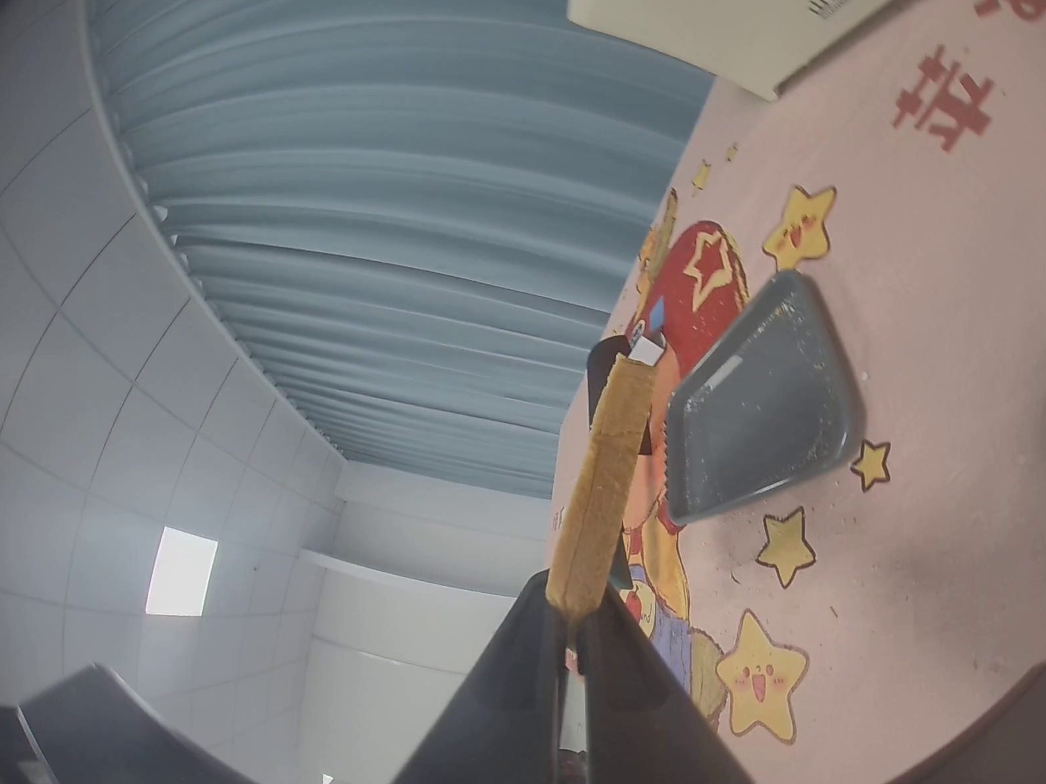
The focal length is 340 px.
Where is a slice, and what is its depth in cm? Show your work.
Location: (603, 485)
Opposite edges: (575, 483), (628, 498)
Span in pixels = √((628 - 575)² + (498 - 483)²) = 55 px
Physical span ≈ 1.4 cm
Depth = focal length × physical span / span in pixels = 340 × 1.4 / 55 = 8.7 cm
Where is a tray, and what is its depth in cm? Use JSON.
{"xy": [761, 402], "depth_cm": 17.6}
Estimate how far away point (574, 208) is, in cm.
95.3
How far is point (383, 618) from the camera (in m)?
3.03
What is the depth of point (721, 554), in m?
0.18
